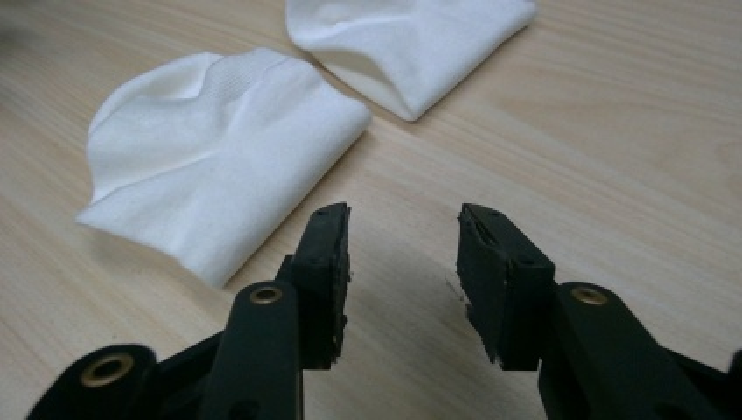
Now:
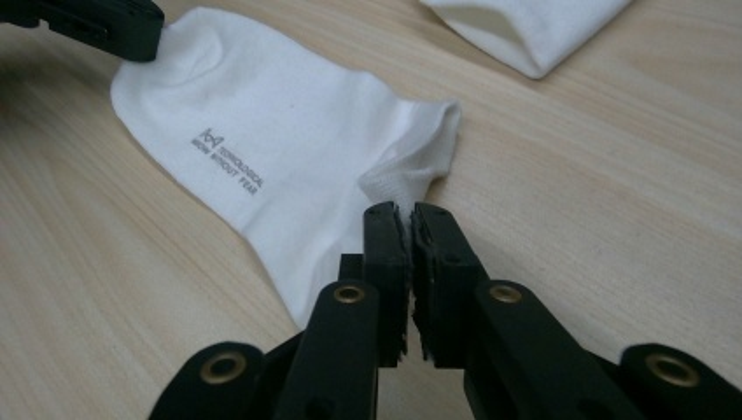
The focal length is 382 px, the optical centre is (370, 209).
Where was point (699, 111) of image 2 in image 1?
[559, 151]
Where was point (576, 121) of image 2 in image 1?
[449, 163]
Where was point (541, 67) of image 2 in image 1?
[413, 110]
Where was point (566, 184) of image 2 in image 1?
[437, 229]
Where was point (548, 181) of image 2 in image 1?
[420, 226]
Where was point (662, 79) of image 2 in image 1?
[527, 121]
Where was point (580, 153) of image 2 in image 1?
[451, 195]
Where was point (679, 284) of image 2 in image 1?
hidden
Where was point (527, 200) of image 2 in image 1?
[399, 247]
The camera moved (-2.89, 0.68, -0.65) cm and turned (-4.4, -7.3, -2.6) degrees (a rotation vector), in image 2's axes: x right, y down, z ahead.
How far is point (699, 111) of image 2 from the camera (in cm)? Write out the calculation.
Same point in image 1: (559, 151)
Lens distortion: small
With the camera's turn undone = (559, 151) rotated by (4.4, 7.3, 2.6) degrees = (631, 125)
Disparity in x = 631 - 699 = -68 px
Pixels from centre = 631 - 370 = 261 px
Depth = (focal length * move right - pixels from centre * move ahead) / disparity = (382 * (-2.89) - 261 * (-0.65)) / (-68) = (-1103.98 - (-169.65)) / (-68) = -934.33 / (-68) = 13.7 cm
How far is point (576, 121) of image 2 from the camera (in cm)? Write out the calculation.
Same point in image 1: (449, 163)
Lens distortion: small
With the camera's turn undone = (449, 163) rotated by (4.4, 7.3, 2.6) degrees = (506, 136)
Disparity in x = 506 - 576 = -70 px
Pixels from centre = 506 - 370 = 136 px
Depth = (focal length * move right - pixels from centre * move ahead) / disparity = (382 * (-2.89) - 136 * (-0.65)) / (-70) = (-1103.98 - (-88.4)) / (-70) = -1015.58 / (-70) = 14.5 cm
